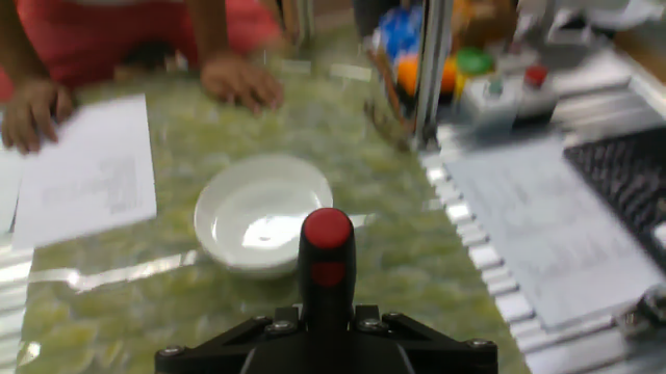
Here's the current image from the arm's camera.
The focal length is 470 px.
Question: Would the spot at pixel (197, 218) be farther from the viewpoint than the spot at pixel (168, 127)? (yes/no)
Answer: No.

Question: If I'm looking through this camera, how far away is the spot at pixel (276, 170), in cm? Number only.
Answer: 68.9

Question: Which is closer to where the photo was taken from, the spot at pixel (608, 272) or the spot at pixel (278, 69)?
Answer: spot at pixel (608, 272)

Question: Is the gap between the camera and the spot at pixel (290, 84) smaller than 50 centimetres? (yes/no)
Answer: No.

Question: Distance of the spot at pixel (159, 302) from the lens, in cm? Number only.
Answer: 62.8

